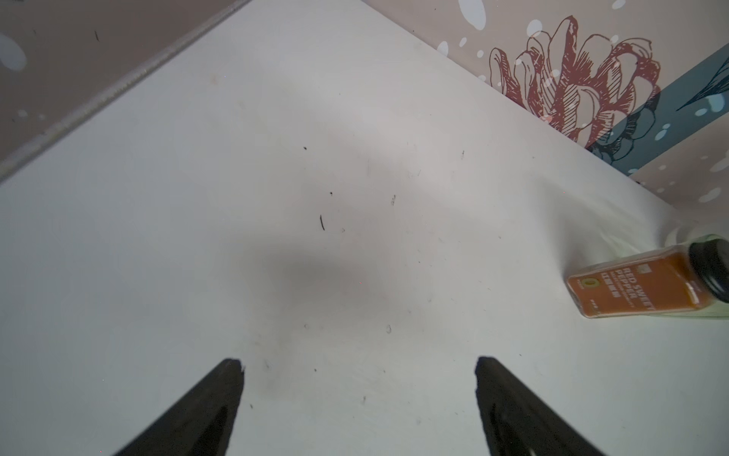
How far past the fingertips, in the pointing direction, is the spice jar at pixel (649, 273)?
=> I'd say 0.109 m.
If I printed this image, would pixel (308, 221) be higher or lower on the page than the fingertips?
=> Pixel (308, 221) is higher in the image.
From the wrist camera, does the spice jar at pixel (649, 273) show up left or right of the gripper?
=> Pretty sure it's right.
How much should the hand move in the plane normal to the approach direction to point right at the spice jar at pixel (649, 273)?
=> Go 0.240 m right and 0.042 m down.
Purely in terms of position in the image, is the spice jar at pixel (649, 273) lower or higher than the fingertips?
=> The spice jar at pixel (649, 273) is higher in the image.
